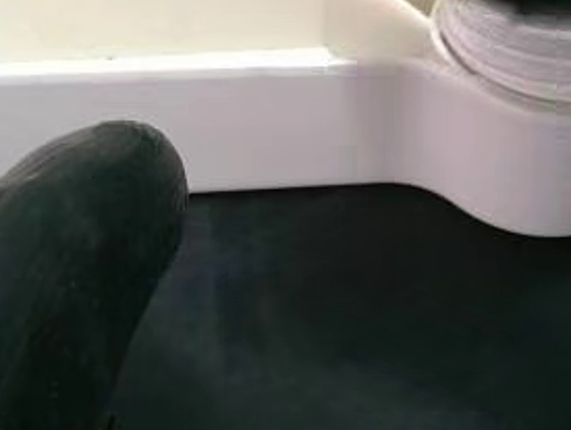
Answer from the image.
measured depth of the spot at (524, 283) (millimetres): 141
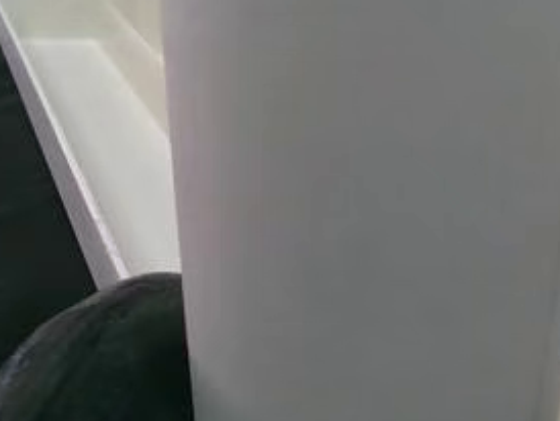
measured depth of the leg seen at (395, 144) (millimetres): 59
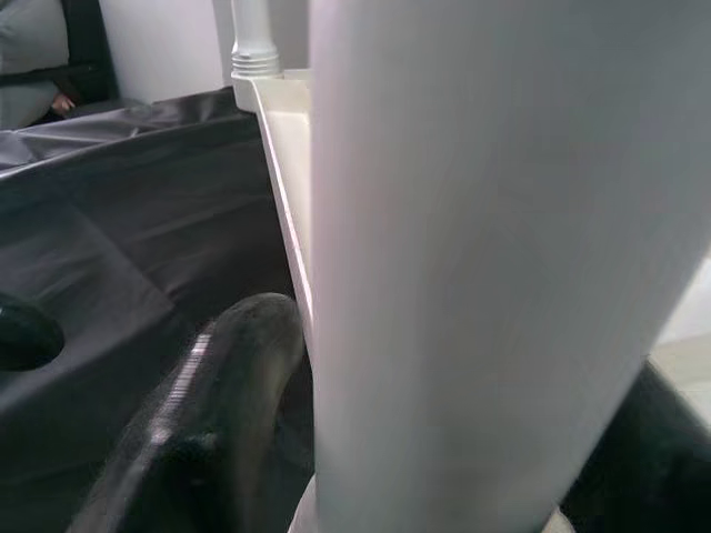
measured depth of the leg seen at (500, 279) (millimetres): 47
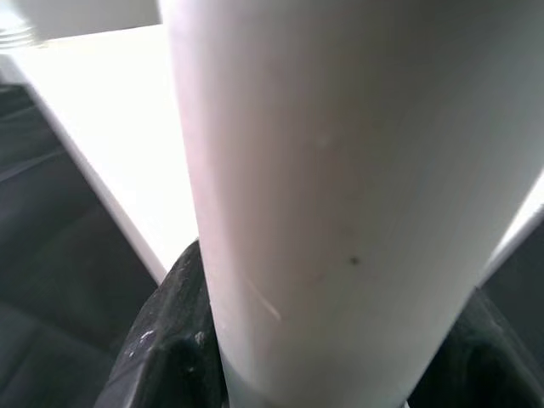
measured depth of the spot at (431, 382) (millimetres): 62
